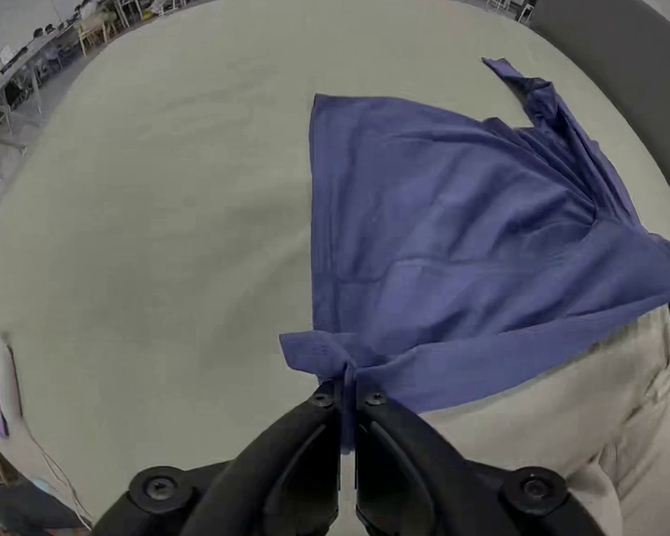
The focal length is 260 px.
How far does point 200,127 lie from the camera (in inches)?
10.90

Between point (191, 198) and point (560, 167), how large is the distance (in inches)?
17.68

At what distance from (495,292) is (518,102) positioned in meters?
0.393

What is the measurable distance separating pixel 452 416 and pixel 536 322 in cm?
11.2

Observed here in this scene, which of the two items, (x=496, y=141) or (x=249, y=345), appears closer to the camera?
(x=249, y=345)

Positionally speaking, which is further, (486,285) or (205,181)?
(205,181)

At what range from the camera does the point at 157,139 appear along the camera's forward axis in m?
0.273

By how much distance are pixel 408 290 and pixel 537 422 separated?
0.185 meters

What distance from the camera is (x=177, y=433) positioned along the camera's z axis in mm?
162

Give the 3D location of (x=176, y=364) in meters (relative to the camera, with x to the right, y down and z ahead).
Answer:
(-0.131, 0.079, 0.183)

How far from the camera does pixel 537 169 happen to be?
0.788 ft

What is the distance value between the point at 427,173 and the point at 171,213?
0.858 ft

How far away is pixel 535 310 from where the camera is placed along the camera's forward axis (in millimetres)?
185

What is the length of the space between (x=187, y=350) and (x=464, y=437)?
0.236 metres

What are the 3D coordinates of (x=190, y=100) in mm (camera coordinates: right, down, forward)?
(-217, -248, 302)

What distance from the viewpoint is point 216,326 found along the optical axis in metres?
0.195

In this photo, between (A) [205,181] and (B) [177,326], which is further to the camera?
(A) [205,181]

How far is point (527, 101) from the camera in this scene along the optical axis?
0.309 meters

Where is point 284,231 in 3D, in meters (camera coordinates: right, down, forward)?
(-0.044, -0.032, 0.225)

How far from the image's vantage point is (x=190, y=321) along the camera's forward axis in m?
0.195

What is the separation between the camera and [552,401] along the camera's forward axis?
0.171m
